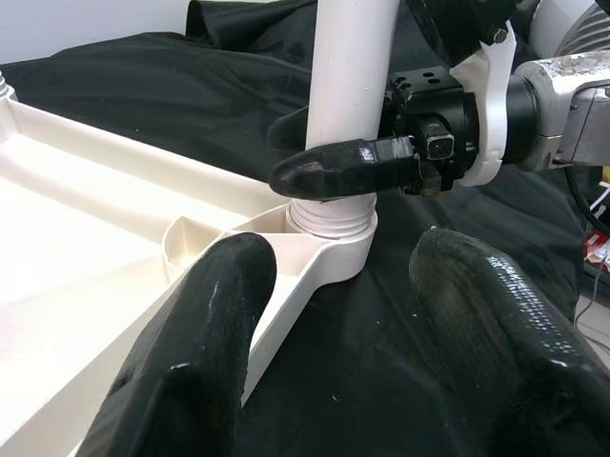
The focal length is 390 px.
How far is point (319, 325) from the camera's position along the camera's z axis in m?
0.225

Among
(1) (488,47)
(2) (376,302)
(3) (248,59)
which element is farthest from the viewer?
(3) (248,59)

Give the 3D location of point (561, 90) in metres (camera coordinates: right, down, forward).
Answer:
(0.121, -0.065, 0.183)

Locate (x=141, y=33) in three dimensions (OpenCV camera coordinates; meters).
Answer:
(-0.264, -0.304, 0.604)

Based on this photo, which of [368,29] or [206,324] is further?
[368,29]

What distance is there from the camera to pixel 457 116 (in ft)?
0.596

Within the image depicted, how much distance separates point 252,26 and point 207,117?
268mm

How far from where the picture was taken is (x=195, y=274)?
74 millimetres

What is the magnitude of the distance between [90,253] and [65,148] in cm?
10.0

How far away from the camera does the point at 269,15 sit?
62.0cm

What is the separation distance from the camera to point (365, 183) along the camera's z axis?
18.2 cm

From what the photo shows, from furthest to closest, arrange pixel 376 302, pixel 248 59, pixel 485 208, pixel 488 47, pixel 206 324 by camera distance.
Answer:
pixel 248 59 > pixel 485 208 > pixel 376 302 > pixel 488 47 > pixel 206 324

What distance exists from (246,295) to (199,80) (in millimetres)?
490

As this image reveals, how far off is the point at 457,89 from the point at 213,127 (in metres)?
0.292

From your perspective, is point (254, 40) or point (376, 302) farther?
point (254, 40)

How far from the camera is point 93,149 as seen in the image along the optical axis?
272 mm

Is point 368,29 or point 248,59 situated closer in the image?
point 368,29

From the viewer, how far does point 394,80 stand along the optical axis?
0.650 ft

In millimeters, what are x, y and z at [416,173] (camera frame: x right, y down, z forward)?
(52, -26, 187)

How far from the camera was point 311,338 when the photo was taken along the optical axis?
217 mm

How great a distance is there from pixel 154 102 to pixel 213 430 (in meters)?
0.442

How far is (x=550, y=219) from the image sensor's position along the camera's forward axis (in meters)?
0.334

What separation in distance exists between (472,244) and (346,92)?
0.397 ft
